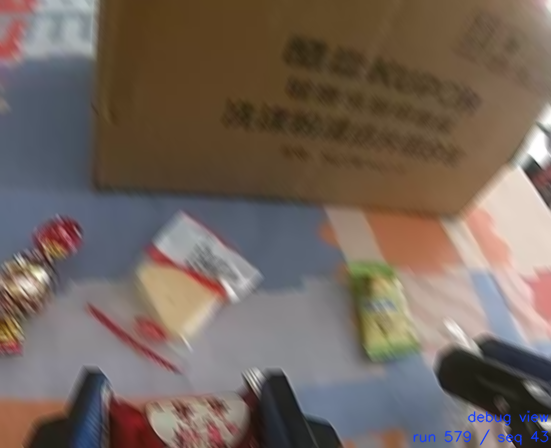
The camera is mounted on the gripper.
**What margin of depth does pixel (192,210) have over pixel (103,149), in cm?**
3

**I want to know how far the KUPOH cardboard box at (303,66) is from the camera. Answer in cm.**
16

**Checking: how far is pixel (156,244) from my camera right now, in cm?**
17

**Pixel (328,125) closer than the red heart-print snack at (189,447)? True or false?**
false

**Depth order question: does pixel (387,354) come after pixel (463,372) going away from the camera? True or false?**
true

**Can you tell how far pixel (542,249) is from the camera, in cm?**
30

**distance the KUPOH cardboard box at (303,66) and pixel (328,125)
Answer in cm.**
3

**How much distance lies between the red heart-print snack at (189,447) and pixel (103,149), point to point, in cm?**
12

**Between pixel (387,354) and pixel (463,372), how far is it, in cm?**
4

